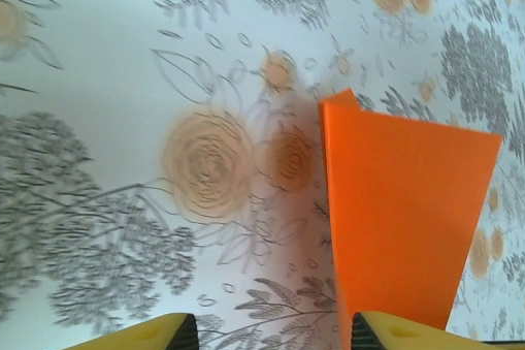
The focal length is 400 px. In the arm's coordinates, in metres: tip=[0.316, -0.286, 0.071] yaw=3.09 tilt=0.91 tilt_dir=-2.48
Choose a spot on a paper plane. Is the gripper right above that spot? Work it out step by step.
Paper plane: at (403, 213)
Going straight down, the gripper lands at: (159, 297)
Error right in the image ≈ 0.084 m
Error up in the image ≈ 0.026 m
Image right, in the arm's axes = (cos(yaw), sin(yaw)) = (cos(3.09), sin(3.09)) = (-0.999, 0.052)
Image up, in the arm's axes = (-sin(yaw), cos(yaw)) = (-0.052, -0.999)
Move = error right · image right + error up · image up = 0.084 · (-0.999, 0.052) + 0.026 · (-0.052, -0.999) = (-0.085, -0.022) m
Goal = tip + move = (0.316, -0.286) + (-0.085, -0.022) = (0.231, -0.308) m
Distance to move = √((-0.085)² + (-0.022)²) = 0.088 m
Lined up (within 0.02 m)? 0.088 ≥ 0.02, so no
